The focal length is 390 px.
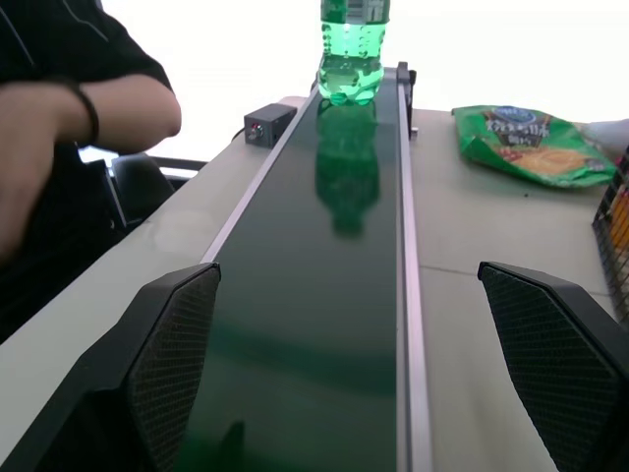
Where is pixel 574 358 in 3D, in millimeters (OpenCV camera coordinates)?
(45, 21, 66)

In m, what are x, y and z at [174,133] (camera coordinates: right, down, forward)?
(-0.185, -0.140, 0.518)

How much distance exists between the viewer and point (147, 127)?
0.457 meters

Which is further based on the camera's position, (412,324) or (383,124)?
(383,124)

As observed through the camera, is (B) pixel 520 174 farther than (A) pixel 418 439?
Yes

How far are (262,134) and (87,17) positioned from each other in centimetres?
25.5

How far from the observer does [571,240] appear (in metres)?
0.310

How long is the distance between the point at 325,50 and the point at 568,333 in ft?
1.159

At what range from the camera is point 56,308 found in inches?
9.44

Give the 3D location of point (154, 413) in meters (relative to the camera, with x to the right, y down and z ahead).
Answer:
(-0.026, 0.029, 0.064)

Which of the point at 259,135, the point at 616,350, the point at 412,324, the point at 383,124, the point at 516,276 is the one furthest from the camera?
the point at 259,135

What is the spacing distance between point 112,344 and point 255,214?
0.140 metres

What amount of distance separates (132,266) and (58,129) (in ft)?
0.550

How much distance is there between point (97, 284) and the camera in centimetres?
25.8

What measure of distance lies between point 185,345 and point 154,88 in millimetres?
483

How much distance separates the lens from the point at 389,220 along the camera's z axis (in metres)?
0.194

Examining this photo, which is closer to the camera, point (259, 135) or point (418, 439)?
point (418, 439)

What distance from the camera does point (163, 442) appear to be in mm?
66

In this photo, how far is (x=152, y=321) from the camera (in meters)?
0.068

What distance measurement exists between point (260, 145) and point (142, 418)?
42.5 centimetres

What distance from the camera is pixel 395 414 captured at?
11.3 cm

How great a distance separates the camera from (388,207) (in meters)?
0.204

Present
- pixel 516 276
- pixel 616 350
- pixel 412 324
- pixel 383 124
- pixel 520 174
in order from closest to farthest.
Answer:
pixel 616 350 → pixel 516 276 → pixel 412 324 → pixel 383 124 → pixel 520 174
